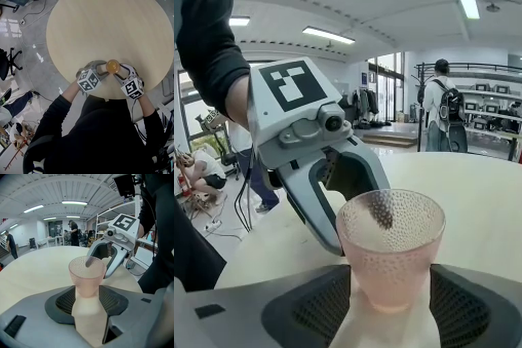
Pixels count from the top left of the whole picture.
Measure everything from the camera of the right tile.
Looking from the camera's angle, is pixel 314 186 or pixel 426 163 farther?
pixel 426 163

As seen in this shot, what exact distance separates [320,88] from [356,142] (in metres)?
0.07

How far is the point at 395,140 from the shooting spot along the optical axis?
15.331 feet

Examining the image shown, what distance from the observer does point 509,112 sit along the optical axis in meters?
2.35

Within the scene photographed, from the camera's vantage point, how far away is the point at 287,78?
150 mm

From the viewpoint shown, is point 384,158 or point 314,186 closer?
point 314,186

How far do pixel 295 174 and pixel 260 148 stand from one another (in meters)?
0.04

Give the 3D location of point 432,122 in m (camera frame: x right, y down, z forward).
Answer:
(1.198, -0.794, 2.042)

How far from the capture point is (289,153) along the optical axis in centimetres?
15.7

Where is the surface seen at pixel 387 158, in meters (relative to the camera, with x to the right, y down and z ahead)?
(0.149, -0.060, 0.578)

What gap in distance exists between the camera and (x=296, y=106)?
0.476 feet

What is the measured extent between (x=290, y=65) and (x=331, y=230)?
17.6 cm

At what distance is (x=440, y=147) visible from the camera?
7.049ft

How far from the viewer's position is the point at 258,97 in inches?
5.37

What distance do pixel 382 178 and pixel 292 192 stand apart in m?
0.10

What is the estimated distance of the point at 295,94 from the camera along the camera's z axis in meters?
0.15

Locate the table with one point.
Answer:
[506,227]
